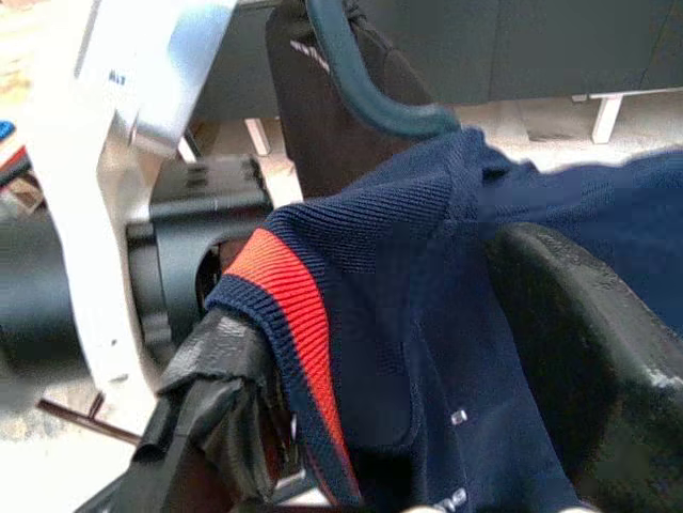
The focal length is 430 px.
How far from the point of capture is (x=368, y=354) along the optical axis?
4.11 inches

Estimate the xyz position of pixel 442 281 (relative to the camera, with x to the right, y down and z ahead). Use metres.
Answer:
(0.024, 0.007, 0.104)

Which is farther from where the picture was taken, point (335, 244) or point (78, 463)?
point (78, 463)

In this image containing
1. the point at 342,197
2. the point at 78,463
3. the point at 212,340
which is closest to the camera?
the point at 212,340

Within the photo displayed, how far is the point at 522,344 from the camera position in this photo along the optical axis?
8.6 cm

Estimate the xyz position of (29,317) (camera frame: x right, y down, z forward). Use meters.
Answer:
(-0.076, 0.016, 0.102)

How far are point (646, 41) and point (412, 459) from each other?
1108 millimetres

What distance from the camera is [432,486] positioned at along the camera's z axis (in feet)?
0.40

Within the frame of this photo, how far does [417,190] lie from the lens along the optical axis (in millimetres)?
96

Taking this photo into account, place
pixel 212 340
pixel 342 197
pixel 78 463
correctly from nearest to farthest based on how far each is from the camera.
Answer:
1. pixel 212 340
2. pixel 342 197
3. pixel 78 463

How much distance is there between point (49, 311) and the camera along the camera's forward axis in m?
0.10

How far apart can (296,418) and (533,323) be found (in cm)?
4.7

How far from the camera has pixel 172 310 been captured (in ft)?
0.35

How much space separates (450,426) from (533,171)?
0.245 feet

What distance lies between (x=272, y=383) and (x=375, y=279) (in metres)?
0.04

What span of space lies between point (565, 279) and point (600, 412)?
21mm

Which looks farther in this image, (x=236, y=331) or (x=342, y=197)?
(x=342, y=197)

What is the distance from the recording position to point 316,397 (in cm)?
7.3

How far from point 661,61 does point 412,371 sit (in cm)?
112.3

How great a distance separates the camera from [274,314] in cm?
6.9

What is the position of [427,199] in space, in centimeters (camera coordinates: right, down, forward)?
(1.9, -1.2, 9.8)

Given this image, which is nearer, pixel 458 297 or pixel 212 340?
pixel 212 340

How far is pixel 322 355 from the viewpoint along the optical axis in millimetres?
77
